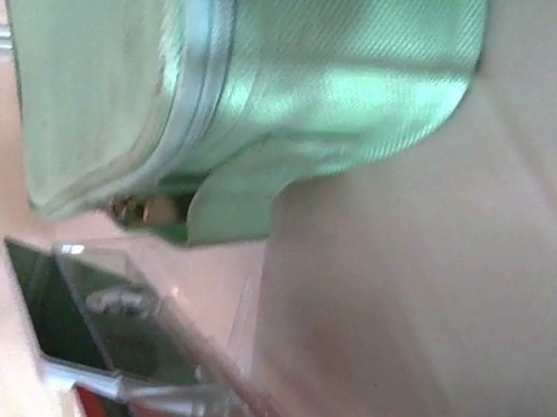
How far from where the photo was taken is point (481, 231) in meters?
0.162

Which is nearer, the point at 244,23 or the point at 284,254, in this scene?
the point at 244,23

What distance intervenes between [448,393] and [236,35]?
0.410ft

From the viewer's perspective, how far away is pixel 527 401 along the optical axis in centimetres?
15.0

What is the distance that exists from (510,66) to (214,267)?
205mm

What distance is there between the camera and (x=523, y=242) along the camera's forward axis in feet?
0.494

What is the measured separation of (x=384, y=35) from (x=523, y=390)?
10.0cm

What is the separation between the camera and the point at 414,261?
0.607 ft

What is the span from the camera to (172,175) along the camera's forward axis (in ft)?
0.513

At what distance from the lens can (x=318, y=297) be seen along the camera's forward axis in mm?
232

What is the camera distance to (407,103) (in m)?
0.154

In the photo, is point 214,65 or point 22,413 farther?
point 22,413

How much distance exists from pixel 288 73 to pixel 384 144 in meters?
0.053

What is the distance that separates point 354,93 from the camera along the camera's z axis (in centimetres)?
14.2

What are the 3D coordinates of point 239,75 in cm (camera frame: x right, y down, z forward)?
(-0.8, -2.8, 12.3)

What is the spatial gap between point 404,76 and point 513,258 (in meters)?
0.056

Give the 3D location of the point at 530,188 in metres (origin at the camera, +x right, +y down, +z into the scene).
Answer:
(0.064, -0.005, 0.149)

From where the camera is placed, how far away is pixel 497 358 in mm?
159

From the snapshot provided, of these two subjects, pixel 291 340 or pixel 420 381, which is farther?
pixel 291 340

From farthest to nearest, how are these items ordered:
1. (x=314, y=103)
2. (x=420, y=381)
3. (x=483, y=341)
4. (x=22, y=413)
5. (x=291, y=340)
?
(x=22, y=413) > (x=291, y=340) > (x=420, y=381) > (x=483, y=341) > (x=314, y=103)

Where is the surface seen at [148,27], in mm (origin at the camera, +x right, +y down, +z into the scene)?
(-28, -38, 122)

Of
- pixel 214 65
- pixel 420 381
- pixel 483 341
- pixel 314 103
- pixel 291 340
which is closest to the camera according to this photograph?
pixel 214 65

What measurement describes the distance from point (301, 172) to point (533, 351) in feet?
0.276
